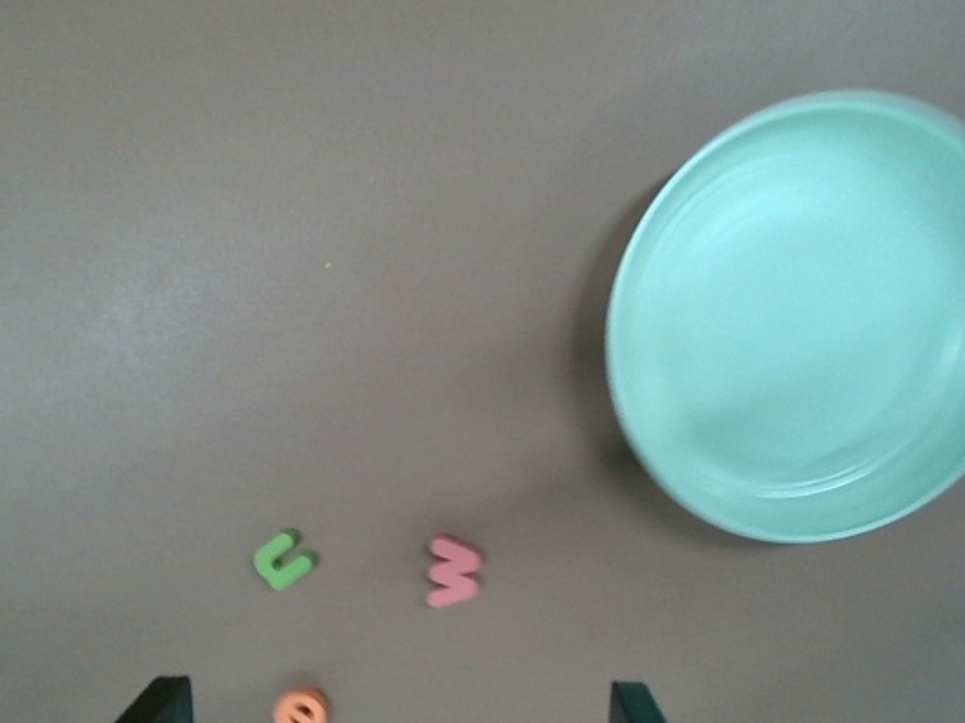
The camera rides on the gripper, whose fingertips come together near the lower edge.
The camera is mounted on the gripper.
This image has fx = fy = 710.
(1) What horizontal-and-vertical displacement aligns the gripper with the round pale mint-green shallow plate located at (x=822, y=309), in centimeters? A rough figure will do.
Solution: 19 cm to the right, then 10 cm up.
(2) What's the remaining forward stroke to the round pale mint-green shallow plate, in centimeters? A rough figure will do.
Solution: 19 cm.
